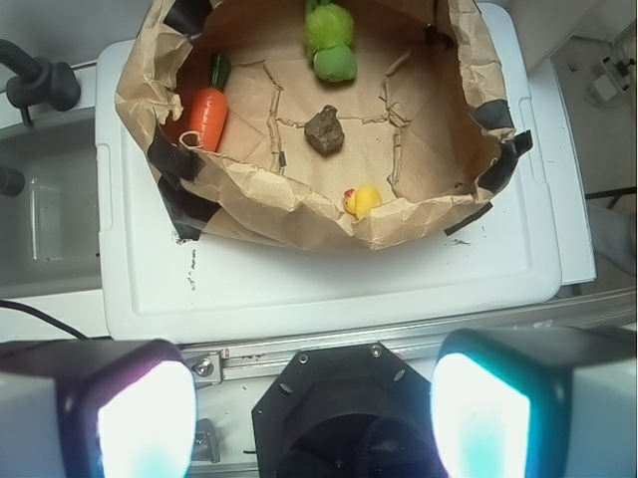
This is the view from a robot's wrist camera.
**Is the rock located up or down from the green plush, as seen in the picture?**
Down

**In the robot's view, is the rock narrower than 8 cm? Write 1 for yes and 0 for no.**
1

